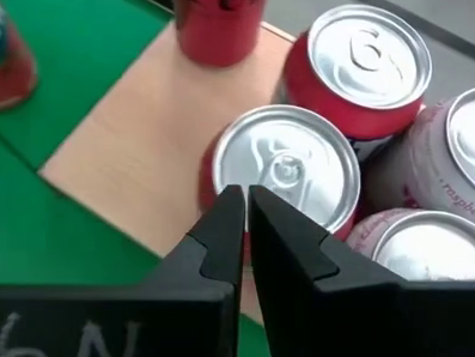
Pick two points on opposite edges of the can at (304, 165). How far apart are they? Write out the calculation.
Actual size ≈ 5.3 cm
Endpoints: (219, 138), (359, 184)
Apparent size = √((359 - 219)² + (184 - 138)²) = 147 px
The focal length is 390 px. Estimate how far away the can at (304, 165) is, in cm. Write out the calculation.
Depth = focal length × actual size / apparent size = 390 × 5.3 / 147 = 14.1 cm
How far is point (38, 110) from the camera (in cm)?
32.7
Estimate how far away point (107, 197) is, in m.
0.256
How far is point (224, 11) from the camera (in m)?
0.239
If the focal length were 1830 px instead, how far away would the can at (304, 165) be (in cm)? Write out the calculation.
Depth = focal length × actual size / apparent size = 1830 × 5.3 / 147 = 66.0 cm
